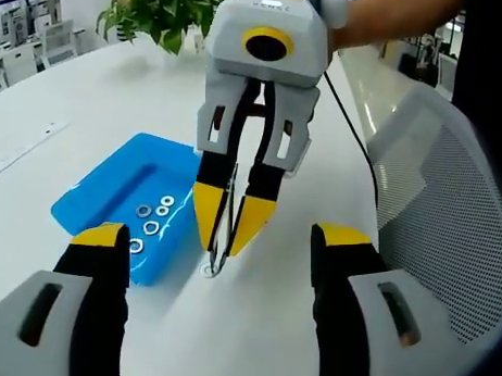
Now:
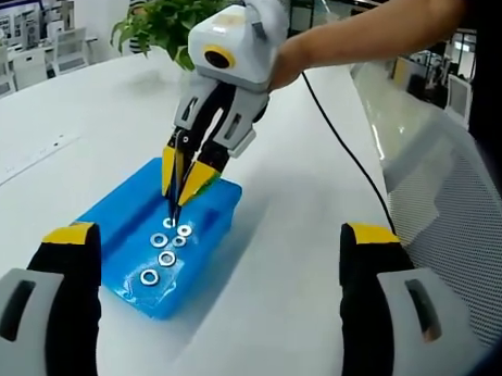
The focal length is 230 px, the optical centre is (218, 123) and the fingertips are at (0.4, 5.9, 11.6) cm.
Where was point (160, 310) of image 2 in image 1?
[141, 276]
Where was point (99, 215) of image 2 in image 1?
[87, 188]
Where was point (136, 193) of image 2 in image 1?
[122, 168]
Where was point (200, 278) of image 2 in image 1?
[182, 246]
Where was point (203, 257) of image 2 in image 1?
[185, 226]
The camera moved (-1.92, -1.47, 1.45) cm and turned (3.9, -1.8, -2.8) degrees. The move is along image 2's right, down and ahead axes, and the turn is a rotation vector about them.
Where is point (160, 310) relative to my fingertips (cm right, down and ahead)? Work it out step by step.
Same point in image 1: (141, 276)
Lens distortion: too large to triangulate
Depth by eye ~ 12.7 cm
Right of the camera ~ -4.4 cm
Down from the camera ~ 14.1 cm
From the fingertips = (right, down, depth) - fingertips = (-4.4, 14.1, 12.7) - (0.4, 5.9, 11.6) = (-4.8, 8.2, 1.1) cm
Would the fingertips close on that exact spot? no
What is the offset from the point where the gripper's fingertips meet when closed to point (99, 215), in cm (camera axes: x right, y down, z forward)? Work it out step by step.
Same point in image 1: (87, 188)
Lens distortion: too large to triangulate
Depth by eye ~ 20.4 cm
Right of the camera ~ -12.5 cm
Down from the camera ~ 9.7 cm
From the fingertips = (right, down, depth) - fingertips = (-12.5, 9.7, 20.4) - (0.4, 5.9, 11.6) = (-12.9, 3.8, 8.8) cm
Would the fingertips close on that exact spot? no
